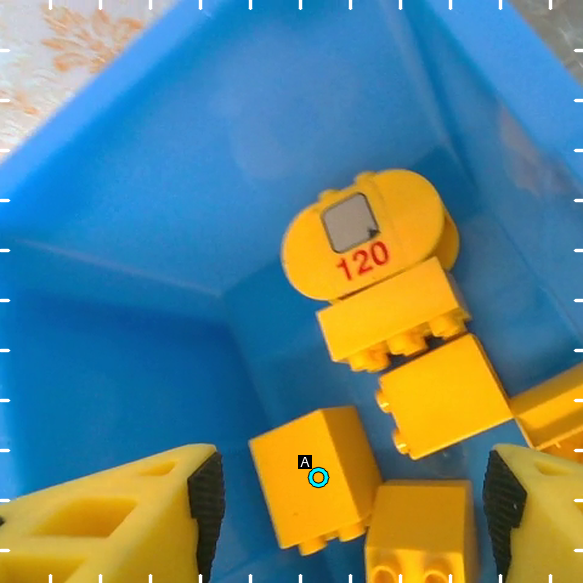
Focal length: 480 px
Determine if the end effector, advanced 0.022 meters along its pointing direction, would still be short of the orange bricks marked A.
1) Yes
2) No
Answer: 1
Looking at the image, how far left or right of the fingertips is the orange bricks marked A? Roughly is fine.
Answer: left 0.01 meters
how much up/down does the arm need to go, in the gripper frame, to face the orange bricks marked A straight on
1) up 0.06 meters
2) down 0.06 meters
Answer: 2
